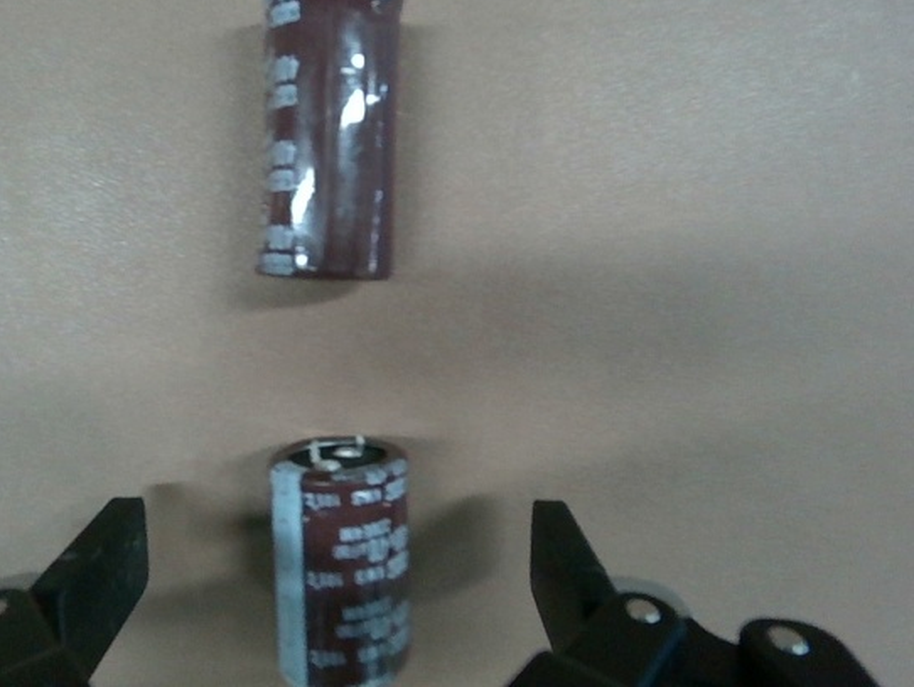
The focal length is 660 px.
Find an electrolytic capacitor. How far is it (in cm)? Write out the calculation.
Position in the image: (341, 569)
Opposite edges: (274, 563), (409, 560)
Span in the image = √((409 - 274)² + (563 - 560)²) = 135 px
Real span ≈ 2.8 cm
Distance = focal length × real span / span in the image = 660 × 2.8 / 135 = 13.7 cm
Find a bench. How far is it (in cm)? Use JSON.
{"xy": [678, 215], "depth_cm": 16.1}
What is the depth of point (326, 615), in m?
0.131
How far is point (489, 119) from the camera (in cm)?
15.7
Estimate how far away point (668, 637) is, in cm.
9.8
